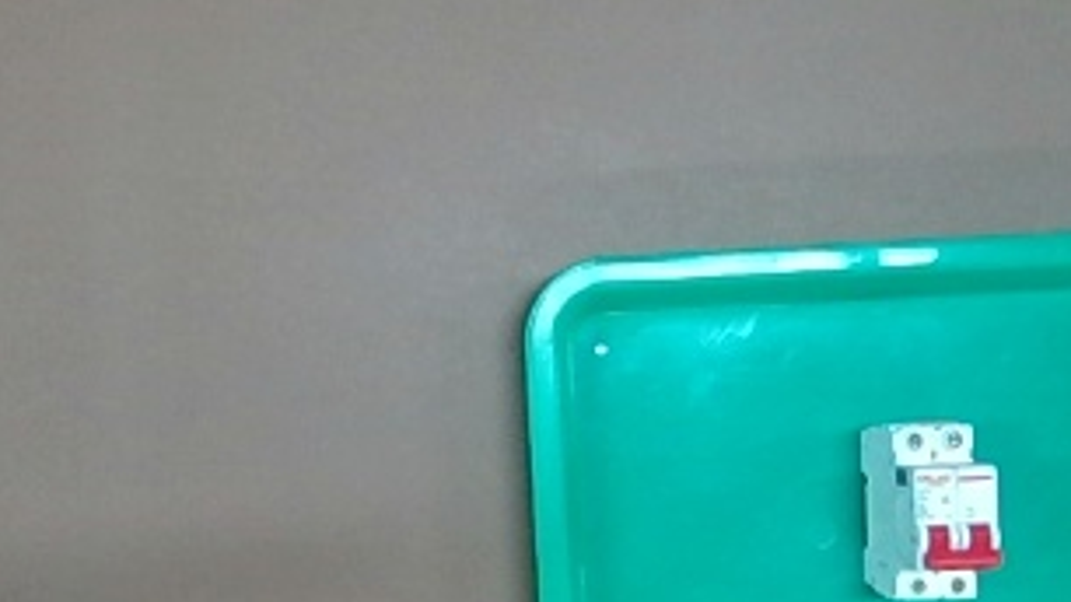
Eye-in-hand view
To tow the white circuit breaker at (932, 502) toward the nearer side edge of the picture, do you pull it left?
=> No
Which way does the white circuit breaker travel if it's shoved inward, toward the photo's middle, left or right?
=> Left
